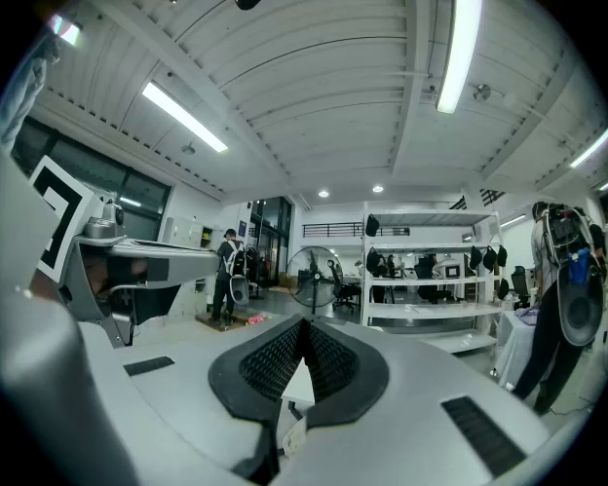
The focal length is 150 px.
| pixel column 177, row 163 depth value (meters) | 2.1 |
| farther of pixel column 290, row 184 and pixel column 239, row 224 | pixel column 239, row 224 |
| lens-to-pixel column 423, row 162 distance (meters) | 1.9 |
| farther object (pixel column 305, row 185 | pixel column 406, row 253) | pixel column 305, row 185 |
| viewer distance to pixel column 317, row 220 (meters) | 7.9 |
